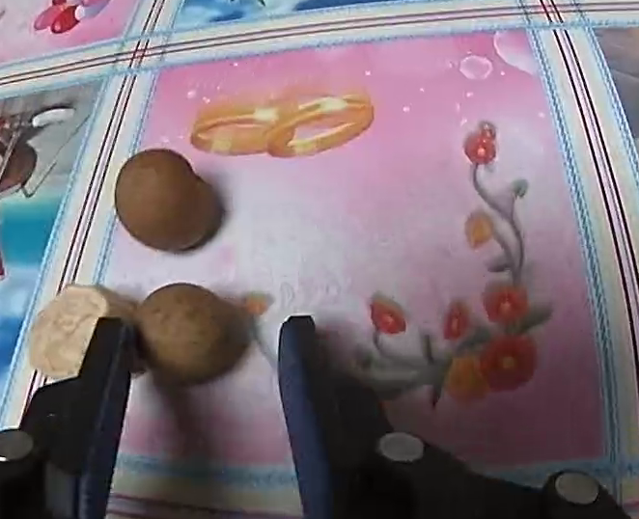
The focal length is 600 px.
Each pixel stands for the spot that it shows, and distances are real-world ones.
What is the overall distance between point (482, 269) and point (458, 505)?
7.2 centimetres

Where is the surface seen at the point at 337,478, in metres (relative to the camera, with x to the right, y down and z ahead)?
(0.003, 0.030, 0.079)

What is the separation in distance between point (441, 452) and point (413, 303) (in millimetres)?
55

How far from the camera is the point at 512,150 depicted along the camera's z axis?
0.15 metres

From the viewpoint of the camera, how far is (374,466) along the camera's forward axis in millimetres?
80

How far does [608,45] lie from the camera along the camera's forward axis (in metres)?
0.16

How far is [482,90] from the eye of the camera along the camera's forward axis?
0.531 ft

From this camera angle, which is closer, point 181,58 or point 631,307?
point 631,307

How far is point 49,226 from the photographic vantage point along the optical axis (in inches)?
6.48

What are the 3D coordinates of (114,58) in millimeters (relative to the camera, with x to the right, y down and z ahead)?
(-74, -74, 201)

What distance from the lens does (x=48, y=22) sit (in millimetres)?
227

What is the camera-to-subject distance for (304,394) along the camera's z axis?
0.10m

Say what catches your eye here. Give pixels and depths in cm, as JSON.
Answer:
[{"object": "round brown fruit", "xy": [193, 334], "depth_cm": 12.2}, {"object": "pale chunk", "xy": [68, 329], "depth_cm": 12.8}]

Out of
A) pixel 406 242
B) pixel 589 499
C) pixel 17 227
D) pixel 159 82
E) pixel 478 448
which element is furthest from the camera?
pixel 159 82

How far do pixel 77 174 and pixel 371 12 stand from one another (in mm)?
111

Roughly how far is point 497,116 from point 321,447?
0.358ft

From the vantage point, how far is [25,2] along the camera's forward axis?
24.5 cm

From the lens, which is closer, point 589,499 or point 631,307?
point 589,499
